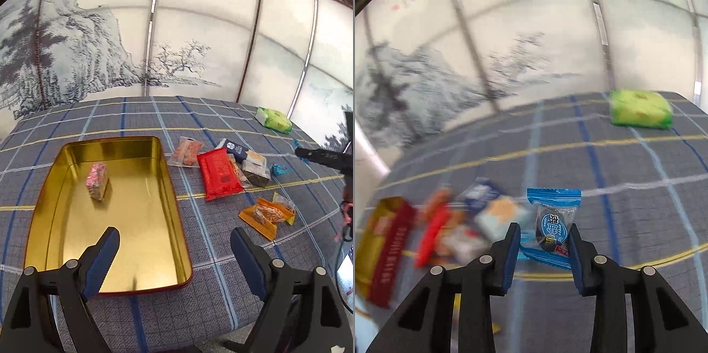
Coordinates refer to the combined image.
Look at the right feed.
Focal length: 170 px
farther from camera: the small blue-wrapped candy seen at x=554, y=214 or point x=608, y=178?
point x=608, y=178

farther from camera: point x=613, y=152 or point x=515, y=140?
point x=515, y=140

farther from camera: point x=548, y=260 or point x=426, y=291?
point x=548, y=260

farther from camera: point x=572, y=110 or point x=481, y=275?
point x=572, y=110

Roughly how far is the small blue-wrapped candy seen at x=554, y=214 from point x=481, y=275 in the actual scene? No need to be exact. Say it as you would aloud.
seven centimetres

